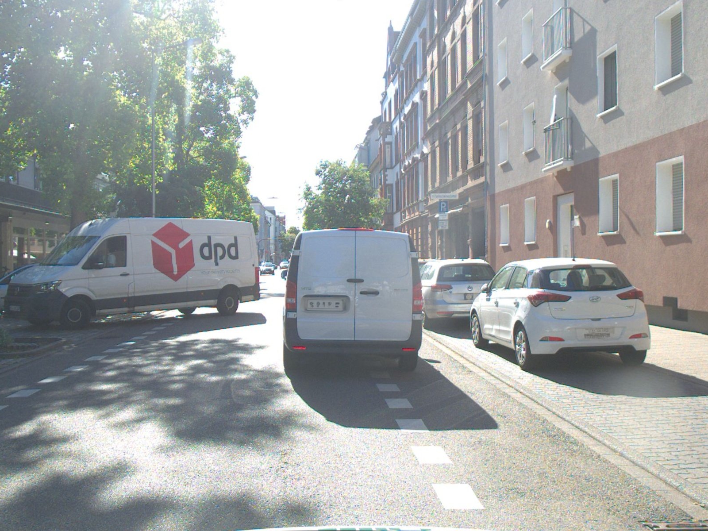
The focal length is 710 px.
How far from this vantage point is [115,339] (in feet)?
47.8

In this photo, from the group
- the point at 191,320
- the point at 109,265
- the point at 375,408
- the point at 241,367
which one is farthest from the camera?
the point at 191,320

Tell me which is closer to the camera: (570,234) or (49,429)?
(49,429)

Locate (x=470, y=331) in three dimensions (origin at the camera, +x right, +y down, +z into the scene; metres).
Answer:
(2.45, 1.34, 15.18)

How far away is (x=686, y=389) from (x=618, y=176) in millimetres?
9519

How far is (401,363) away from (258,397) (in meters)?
2.07

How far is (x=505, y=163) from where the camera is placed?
25.8 m

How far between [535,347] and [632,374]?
48.8 inches

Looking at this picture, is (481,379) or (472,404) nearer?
(472,404)

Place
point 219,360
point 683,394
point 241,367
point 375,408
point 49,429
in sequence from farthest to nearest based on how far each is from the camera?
point 219,360 → point 241,367 → point 683,394 → point 375,408 → point 49,429

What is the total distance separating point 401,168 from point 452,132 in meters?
18.5

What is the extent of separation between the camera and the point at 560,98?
20.6 m

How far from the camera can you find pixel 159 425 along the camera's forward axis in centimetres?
666

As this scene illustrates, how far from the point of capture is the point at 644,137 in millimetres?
15395

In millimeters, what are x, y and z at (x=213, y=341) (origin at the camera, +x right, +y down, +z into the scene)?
(-2656, 1372, 13495)

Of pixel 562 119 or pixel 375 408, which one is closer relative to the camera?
pixel 375 408

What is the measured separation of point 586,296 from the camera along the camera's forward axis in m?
9.59

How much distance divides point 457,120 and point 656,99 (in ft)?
64.9

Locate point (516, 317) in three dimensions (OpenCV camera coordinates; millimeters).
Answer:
(2355, 713, 10408)

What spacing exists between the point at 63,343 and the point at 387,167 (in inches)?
1879

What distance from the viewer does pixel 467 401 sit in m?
7.81

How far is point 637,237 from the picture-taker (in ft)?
51.9

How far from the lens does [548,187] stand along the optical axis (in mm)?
21394
